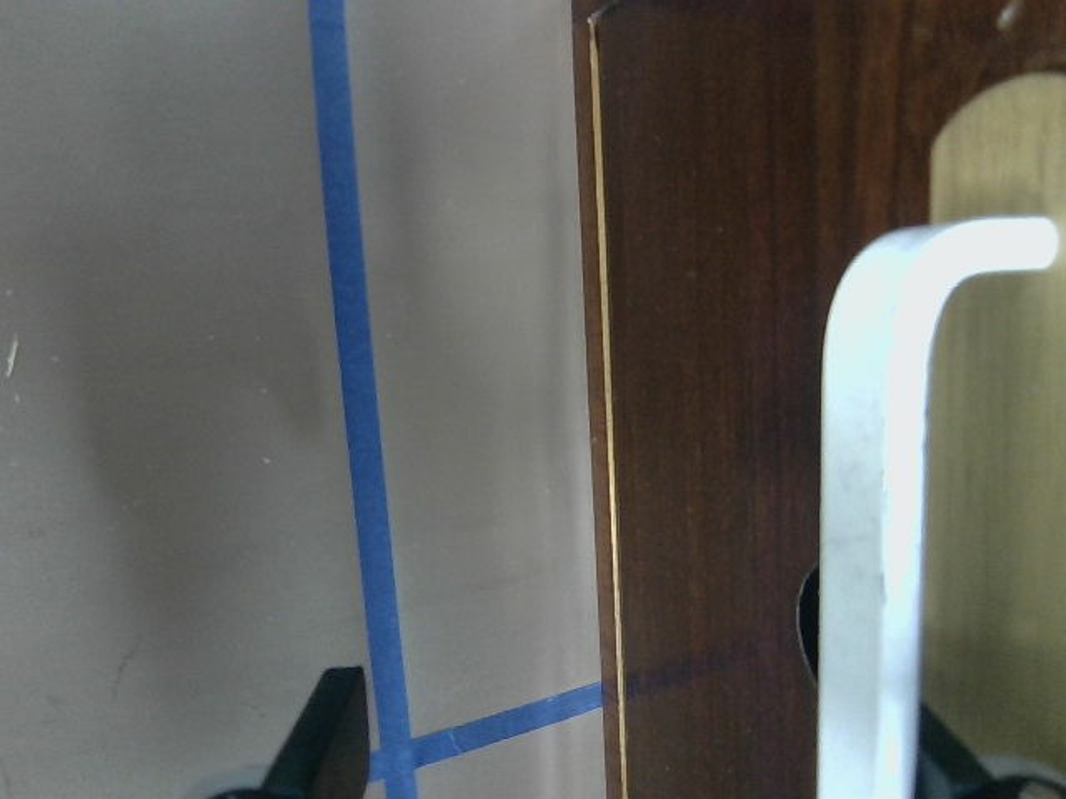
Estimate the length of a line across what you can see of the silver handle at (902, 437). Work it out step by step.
Real span ≈ 9.0 cm
Edge pixels: (817, 757), (959, 224)
Span in pixels = √((959 - 817)² + (757 - 224)²) = 552 px
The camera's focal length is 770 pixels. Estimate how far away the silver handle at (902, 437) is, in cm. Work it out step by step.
Distance from the camera = focal length · real span / span in pixels = 770 · 9.0 / 552 = 12.6 cm
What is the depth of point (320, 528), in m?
0.23
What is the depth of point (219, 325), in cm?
21.3
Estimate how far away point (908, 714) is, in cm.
11.7
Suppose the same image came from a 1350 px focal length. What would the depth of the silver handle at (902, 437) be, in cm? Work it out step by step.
Distance from the camera = focal length · real span / span in pixels = 1350 · 9.0 / 552 = 22.0 cm
